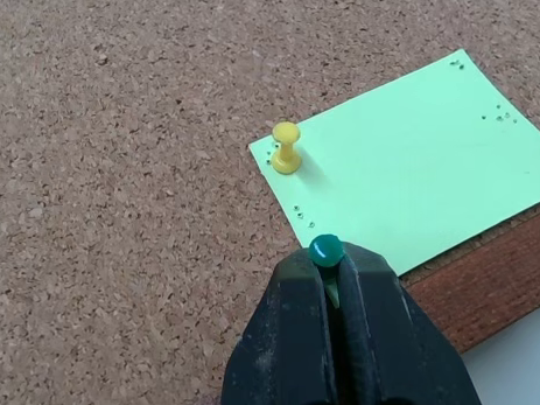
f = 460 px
camera-nearest of the yellow pushpin @ column 285, row 149 and the green pushpin @ column 324, row 250: The green pushpin
camera-nearest of the green note @ column 428, row 176 and the surface at column 198, row 384: The surface at column 198, row 384
camera-nearest of the surface at column 521, row 113 and the surface at column 140, row 1: The surface at column 521, row 113
camera-nearest of the surface at column 286, row 51 and the surface at column 428, row 179: The surface at column 428, row 179
camera-nearest of the surface at column 205, row 33 and the surface at column 2, row 180: The surface at column 2, row 180
